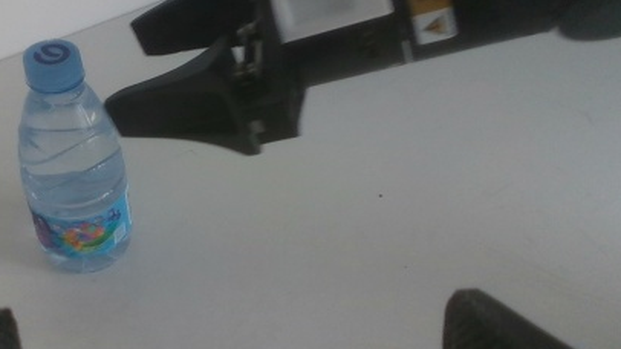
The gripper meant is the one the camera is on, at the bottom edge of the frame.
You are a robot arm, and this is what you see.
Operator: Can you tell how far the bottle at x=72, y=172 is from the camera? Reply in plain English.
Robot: The distance between the lens and the bottle at x=72, y=172 is 41.7 centimetres.
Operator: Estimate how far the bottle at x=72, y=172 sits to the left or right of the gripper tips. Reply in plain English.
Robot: The off-center distance of the bottle at x=72, y=172 from the gripper centerline is 9.1 centimetres left.
